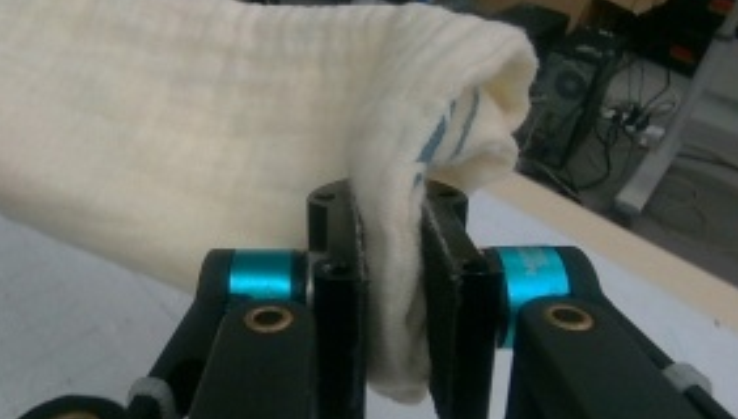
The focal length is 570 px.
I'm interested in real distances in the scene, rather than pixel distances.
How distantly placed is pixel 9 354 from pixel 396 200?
24.3 centimetres

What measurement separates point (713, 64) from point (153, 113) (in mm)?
1807

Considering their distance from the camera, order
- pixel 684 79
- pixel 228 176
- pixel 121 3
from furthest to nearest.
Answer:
pixel 684 79 → pixel 121 3 → pixel 228 176

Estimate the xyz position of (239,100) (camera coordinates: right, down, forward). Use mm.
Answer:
(-30, -25, 130)

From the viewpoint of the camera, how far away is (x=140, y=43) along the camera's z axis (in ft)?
0.46

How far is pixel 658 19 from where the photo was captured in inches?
103.53

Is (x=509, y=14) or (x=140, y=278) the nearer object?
(x=140, y=278)

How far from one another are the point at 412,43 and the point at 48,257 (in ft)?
0.90

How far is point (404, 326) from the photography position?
89mm

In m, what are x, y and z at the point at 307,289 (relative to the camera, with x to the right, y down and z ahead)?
(-0.009, 0.011, 0.077)

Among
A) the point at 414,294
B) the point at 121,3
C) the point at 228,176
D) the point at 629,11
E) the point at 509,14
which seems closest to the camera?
the point at 414,294

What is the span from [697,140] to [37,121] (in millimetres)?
2363

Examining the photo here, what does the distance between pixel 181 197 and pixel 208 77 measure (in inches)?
1.21

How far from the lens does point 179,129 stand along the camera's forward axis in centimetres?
13.1

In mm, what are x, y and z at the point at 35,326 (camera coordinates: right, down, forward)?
(-163, 57, 264)

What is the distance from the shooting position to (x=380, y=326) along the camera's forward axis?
8.9 centimetres

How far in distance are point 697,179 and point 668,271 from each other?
5.642 ft

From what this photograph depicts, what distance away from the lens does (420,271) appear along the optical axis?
3.58 inches

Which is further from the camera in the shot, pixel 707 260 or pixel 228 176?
pixel 707 260

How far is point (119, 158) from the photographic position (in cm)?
12.9

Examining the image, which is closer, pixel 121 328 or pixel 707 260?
pixel 121 328

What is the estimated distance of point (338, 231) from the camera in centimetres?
8.7

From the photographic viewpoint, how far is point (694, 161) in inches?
78.11
